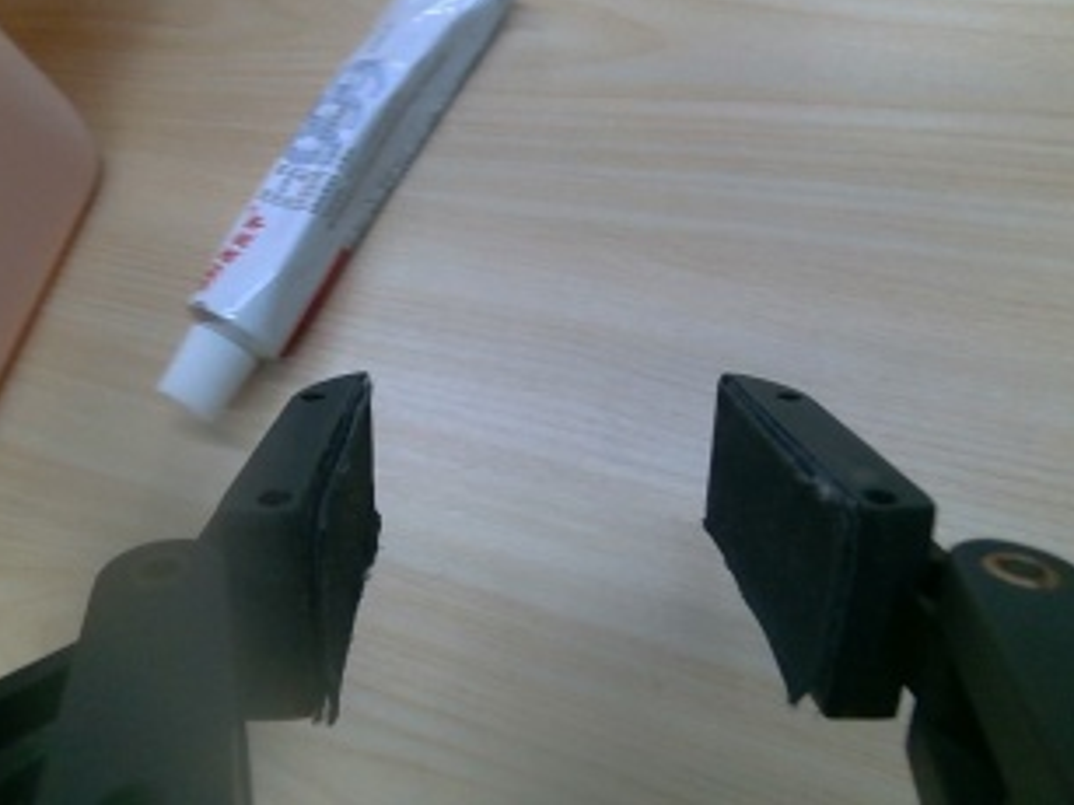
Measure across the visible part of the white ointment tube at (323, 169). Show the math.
Actual size ≈ 2.4 cm
Edge pixels: (288, 146), (379, 205)
Size in the image = sqrt((379 - 288)^2 + (205 - 146)^2) = 108 px
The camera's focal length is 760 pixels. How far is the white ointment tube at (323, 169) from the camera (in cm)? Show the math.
Depth = focal length * actual size / size in the image = 760 * 2.4 / 108 = 16.9 cm
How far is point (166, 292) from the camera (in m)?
0.18
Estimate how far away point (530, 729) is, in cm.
13.5
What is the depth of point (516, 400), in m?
0.16
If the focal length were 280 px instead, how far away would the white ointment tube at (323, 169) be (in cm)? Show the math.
Depth = focal length * actual size / size in the image = 280 * 2.4 / 108 = 6.2 cm
